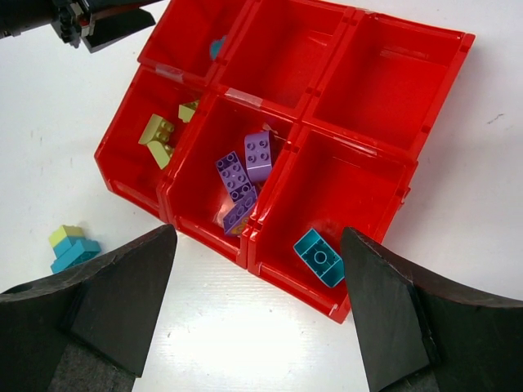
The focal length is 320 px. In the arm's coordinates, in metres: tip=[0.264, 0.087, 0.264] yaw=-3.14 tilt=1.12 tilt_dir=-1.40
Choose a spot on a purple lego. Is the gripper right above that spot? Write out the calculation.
Purple lego: at (258, 158)
Going straight down, the gripper lands at: (328, 251)
Gap right in the picture ~ -0.078 m
Gap up in the picture ~ 0.109 m
Picture right, in the arm's axes = (cos(yaw), sin(yaw)) = (cos(-3.14), sin(-3.14)) = (-1.000, -0.002)
Picture up, in the arm's axes = (-sin(yaw), cos(yaw)) = (0.002, -1.000)
Move = gap right * picture right + gap up * picture up = -0.078 * (-1.000, -0.002) + 0.109 * (0.002, -1.000) = (0.078, -0.109) m
New position = tip + move = (0.264, 0.087) + (0.078, -0.109) = (0.342, -0.022) m
Distance to move = sqrt(0.078**2 + (-0.109)**2) = 0.134 m
Lined up (within 0.02 m)? 0.134 >= 0.02, so no
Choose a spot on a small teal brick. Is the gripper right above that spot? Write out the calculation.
Small teal brick: at (84, 249)
Going straight down, the gripper lands at: (328, 251)
Gap right in the picture ~ -0.346 m
Gap up in the picture ~ 0.004 m
Picture right, in the arm's axes = (cos(yaw), sin(yaw)) = (cos(-3.14), sin(-3.14)) = (-1.000, -0.002)
Picture up, in the arm's axes = (-sin(yaw), cos(yaw)) = (0.002, -1.000)
Move = gap right * picture right + gap up * picture up = -0.346 * (-1.000, -0.002) + 0.004 * (0.002, -1.000) = (0.346, -0.003) m
New position = tip + move = (0.264, 0.087) + (0.346, -0.003) = (0.610, 0.084) m
Distance to move = sqrt(0.346**2 + (-0.003)**2) = 0.346 m
Lined up (within 0.02 m)? 0.346 >= 0.02, so no
